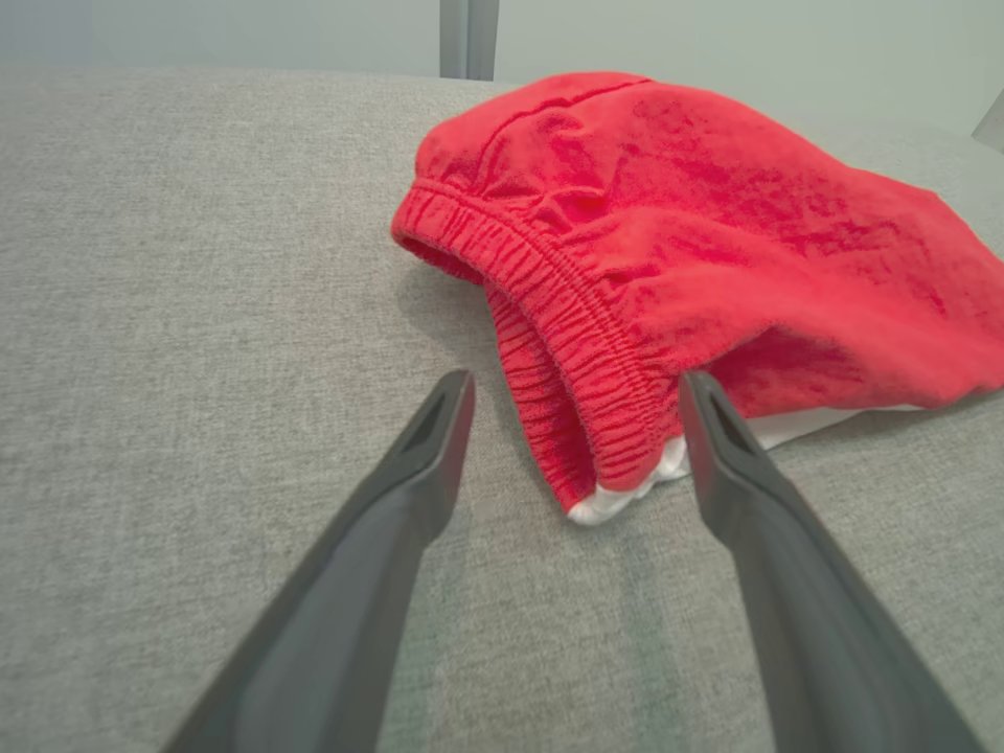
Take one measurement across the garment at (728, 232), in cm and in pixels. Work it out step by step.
True span ≈ 12.2 cm
Edge pixels: (680, 87), (796, 434)
Span in pixels = √((796 − 680)² + (434 − 87)²) = 366 px
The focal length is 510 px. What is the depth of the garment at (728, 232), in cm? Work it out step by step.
Distance = focal length × true span / span in pixels = 510 × 12.2 / 366 = 17.0 cm
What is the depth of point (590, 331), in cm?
13.1
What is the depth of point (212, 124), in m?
0.237
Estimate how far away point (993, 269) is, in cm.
20.1
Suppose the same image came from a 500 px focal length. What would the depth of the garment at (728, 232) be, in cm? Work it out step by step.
Distance = focal length × true span / span in pixels = 500 × 12.2 / 366 = 16.7 cm
